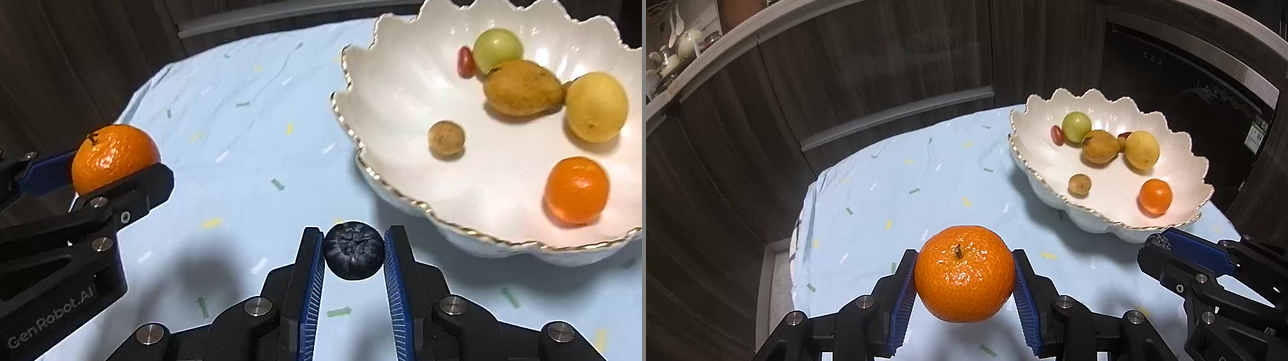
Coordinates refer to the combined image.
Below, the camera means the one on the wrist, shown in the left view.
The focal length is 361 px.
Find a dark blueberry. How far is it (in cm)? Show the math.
Location: (353, 248)
Opposite edges: (354, 220), (354, 280)
Apparent size = 280 - 220 = 60 px
Physical size ≈ 2.0 cm
Distance = focal length * physical size / apparent size = 361 * 2.0 / 60 = 12.0 cm
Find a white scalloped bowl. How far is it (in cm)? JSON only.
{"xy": [388, 73], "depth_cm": 30.4}
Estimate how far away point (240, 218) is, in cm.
25.7
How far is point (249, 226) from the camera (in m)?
0.252
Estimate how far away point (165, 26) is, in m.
0.710
